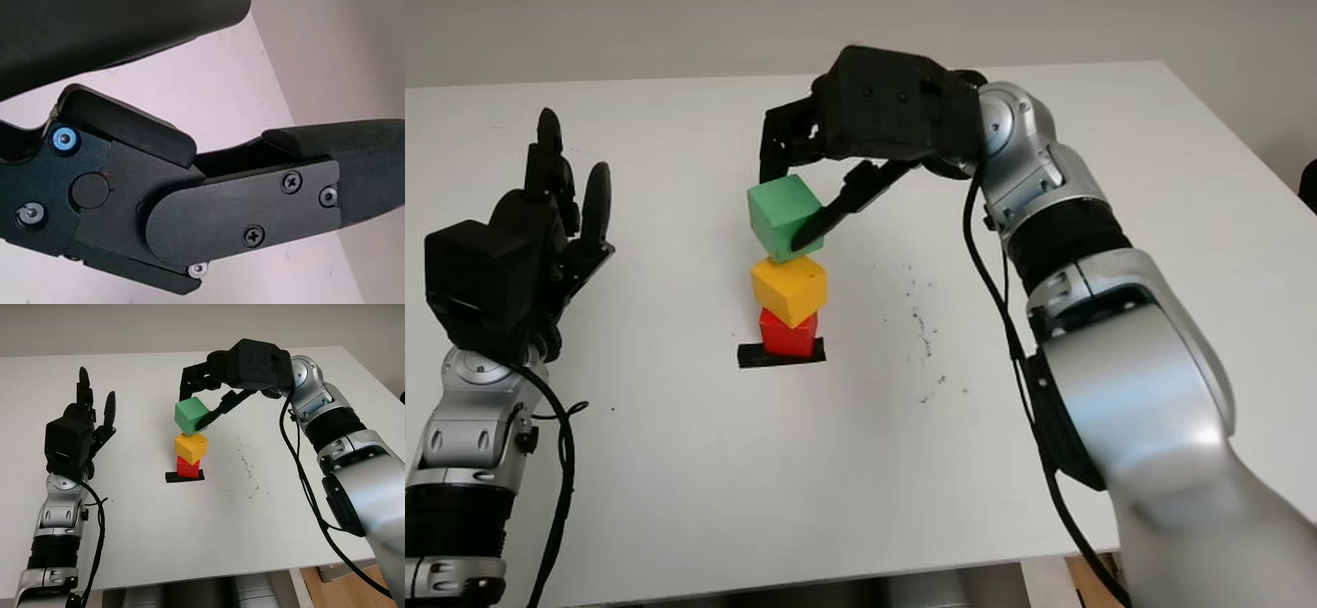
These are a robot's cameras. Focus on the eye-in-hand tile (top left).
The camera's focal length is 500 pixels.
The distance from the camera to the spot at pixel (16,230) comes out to 0.077 m.
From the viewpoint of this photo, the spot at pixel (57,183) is 0.077 m away.
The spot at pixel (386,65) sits 0.509 m from the camera.
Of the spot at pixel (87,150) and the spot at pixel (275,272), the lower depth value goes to the spot at pixel (87,150).
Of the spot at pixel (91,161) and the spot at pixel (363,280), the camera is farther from the spot at pixel (363,280).
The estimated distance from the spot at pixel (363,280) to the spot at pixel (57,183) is 0.596 m.
